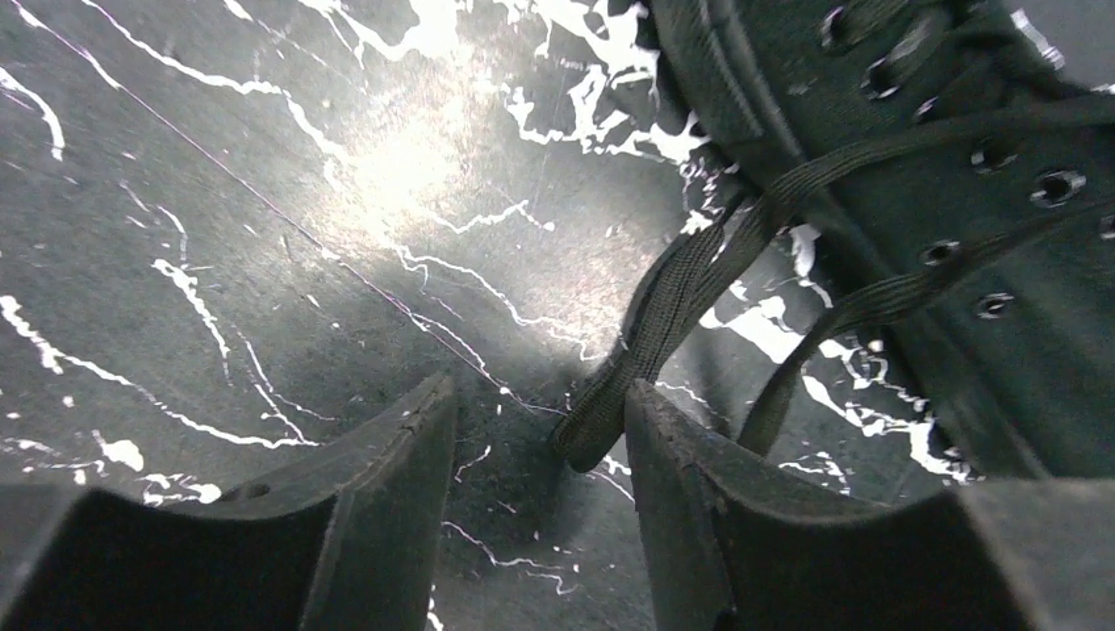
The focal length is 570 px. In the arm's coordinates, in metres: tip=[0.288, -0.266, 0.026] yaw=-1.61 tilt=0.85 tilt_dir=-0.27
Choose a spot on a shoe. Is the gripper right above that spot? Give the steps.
Shoe: pixel (911, 134)
Going straight down, the gripper lands at: (527, 380)
Offset right in the image ≈ 0.085 m
Offset up in the image ≈ 0.063 m
Image right, in the arm's axes = (cos(yaw), sin(yaw)) = (cos(-1.61), sin(-1.61)) = (-0.039, -0.999)
Image up, in the arm's axes = (-sin(yaw), cos(yaw)) = (0.999, -0.039)
Move = offset right · image right + offset up · image up = 0.085 · (-0.039, -0.999) + 0.063 · (0.999, -0.039) = (0.060, -0.087) m
Goal = tip + move = (0.288, -0.266) + (0.060, -0.087) = (0.348, -0.353) m
Distance to move = √(0.060² + (-0.087)²) = 0.106 m
Lined up (within 0.02 m)? 0.106 ≥ 0.02, so no
